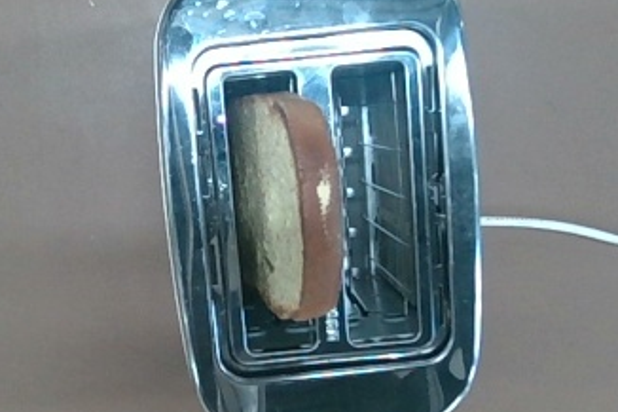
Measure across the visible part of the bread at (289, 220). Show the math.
Actual span ≈ 10.4 cm
Endpoints: (279, 93), (298, 320)
Apparent span = sqrt((298 - 279)^2 + (320 - 93)^2) = 228 px
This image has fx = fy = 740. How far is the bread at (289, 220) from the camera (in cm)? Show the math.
Distance = focal length * actual span / apparent span = 740 * 10.4 / 228 = 33.8 cm
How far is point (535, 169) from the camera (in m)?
0.539
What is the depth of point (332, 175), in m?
0.308
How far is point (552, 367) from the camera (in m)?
0.561
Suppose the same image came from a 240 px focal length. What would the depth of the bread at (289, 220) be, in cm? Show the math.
Distance = focal length * actual span / apparent span = 240 * 10.4 / 228 = 10.9 cm
